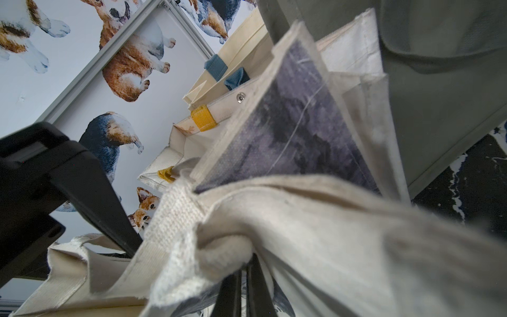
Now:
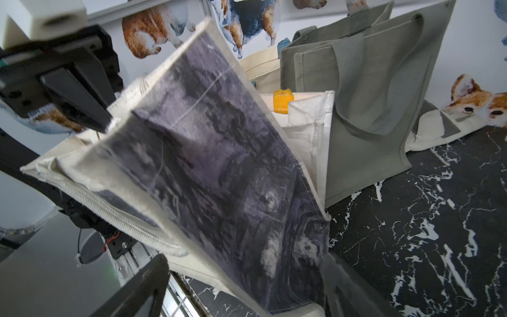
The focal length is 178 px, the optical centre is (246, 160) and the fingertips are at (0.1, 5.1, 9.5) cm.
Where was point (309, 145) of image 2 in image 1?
[365, 127]
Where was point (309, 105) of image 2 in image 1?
[333, 57]
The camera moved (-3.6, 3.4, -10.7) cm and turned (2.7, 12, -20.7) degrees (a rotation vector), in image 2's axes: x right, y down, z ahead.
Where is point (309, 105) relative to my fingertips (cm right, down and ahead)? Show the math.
Same point in image 1: (333, 57)
Lens distortion: small
Without the rotation = (333, 57) rotated by (-2.7, -12, 20.7) degrees = (315, 103)
Shift in x = 315 - 309 = 6 px, too small to triangulate
Estimated depth ≈ 27.0 cm
Right of the camera ≈ 9.7 cm
Down from the camera ≈ -7.8 cm
From the fingertips = (right, down, depth) - fingertips = (9.7, -7.8, 27.0) - (0.1, 5.1, 9.5) = (9.6, -12.9, 17.5) cm
Between the fingers? no
